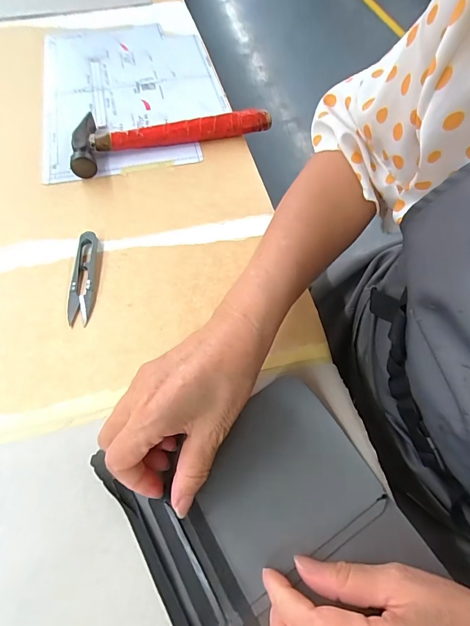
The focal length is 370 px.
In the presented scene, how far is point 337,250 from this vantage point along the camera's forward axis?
1.046 feet

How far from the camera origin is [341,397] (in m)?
0.308

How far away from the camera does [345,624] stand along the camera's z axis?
193mm

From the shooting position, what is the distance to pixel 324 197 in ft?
1.020

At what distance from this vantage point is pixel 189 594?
23.9 centimetres

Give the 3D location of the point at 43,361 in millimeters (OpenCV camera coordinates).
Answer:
(-165, 41, 318)

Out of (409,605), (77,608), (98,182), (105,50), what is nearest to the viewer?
(409,605)

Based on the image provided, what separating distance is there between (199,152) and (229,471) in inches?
14.36

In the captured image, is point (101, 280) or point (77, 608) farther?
point (101, 280)

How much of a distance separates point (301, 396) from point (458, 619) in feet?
0.487

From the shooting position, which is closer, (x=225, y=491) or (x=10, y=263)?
(x=225, y=491)

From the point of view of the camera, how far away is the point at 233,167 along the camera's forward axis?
1.444 ft

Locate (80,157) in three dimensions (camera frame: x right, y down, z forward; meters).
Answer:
(-0.173, -0.174, 0.413)

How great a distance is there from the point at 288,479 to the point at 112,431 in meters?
0.130

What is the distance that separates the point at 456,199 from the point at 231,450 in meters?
0.224

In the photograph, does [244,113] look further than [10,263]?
Yes

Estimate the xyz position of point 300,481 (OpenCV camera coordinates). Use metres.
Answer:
(0.048, 0.122, 0.268)

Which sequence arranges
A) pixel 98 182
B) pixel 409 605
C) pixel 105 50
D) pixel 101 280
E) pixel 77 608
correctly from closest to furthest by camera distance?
1. pixel 409 605
2. pixel 77 608
3. pixel 101 280
4. pixel 98 182
5. pixel 105 50

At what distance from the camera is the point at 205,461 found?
24.3 cm

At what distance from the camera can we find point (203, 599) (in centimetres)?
23.8

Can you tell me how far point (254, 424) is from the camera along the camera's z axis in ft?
0.907

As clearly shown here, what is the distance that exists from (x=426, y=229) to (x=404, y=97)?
0.290ft

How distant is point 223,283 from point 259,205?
0.112 m
